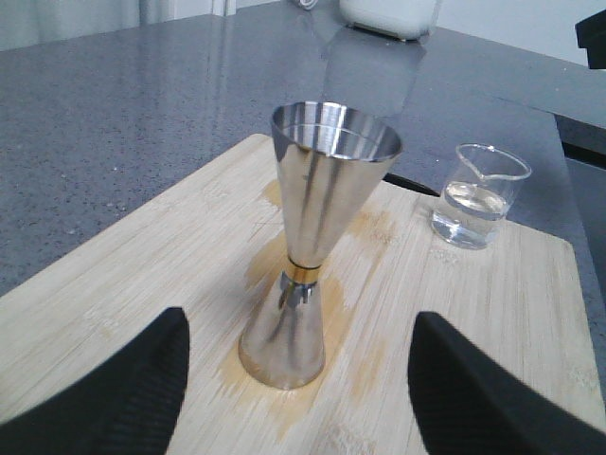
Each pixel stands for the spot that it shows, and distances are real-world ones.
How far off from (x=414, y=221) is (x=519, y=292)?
0.086m

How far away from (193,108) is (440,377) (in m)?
0.441

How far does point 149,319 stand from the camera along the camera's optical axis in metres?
0.222

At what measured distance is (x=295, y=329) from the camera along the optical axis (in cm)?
19.9

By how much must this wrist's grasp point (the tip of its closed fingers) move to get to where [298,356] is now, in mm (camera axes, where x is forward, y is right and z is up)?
(87, -2, -31)

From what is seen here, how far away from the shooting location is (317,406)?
0.199 meters

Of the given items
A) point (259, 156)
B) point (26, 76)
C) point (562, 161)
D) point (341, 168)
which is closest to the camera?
point (341, 168)

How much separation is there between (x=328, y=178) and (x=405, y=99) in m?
0.549

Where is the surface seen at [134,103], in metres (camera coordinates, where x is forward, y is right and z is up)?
(0.470, -0.168, 0.104)

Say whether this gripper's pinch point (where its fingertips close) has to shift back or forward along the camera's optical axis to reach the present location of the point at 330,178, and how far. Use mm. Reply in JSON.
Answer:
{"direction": "forward", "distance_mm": 33}

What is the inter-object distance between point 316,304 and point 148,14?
0.677 m

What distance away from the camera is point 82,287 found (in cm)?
23.0

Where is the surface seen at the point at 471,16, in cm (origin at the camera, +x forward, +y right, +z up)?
(118.6, 42.2, 48.2)

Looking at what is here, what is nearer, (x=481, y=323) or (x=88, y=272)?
(x=88, y=272)

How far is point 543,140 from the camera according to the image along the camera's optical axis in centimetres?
62.0

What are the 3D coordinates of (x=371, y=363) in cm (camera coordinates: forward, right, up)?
(22.5, 3.3, -7.4)

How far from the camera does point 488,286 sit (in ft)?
0.963

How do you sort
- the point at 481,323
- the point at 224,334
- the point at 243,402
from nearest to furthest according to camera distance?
the point at 243,402
the point at 224,334
the point at 481,323

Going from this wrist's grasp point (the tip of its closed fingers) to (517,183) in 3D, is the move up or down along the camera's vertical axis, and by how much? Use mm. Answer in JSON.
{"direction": "up", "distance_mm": 49}

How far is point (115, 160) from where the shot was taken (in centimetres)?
37.2

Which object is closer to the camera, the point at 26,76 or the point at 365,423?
the point at 365,423

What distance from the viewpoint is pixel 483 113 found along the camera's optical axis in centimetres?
67.4

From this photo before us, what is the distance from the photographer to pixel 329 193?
15.4cm

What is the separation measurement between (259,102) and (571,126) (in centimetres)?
50.5

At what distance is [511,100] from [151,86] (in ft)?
1.841

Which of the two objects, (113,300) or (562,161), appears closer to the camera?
(113,300)

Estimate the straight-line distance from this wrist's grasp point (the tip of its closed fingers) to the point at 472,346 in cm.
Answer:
4.1
